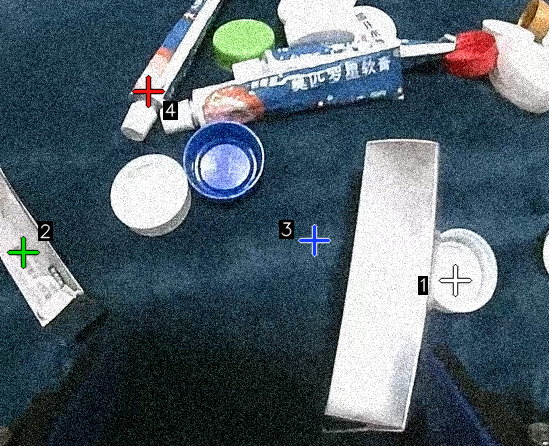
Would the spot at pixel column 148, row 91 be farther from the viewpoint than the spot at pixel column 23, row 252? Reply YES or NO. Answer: YES
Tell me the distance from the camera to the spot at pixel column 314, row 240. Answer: About 6.2 inches.
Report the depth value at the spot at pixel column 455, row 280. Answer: It's roughly 5.7 inches from the lens.
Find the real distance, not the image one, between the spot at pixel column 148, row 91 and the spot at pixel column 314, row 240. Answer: About 3.6 inches, straight-line.
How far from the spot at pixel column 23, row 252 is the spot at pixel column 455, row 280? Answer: About 6.2 inches apart.
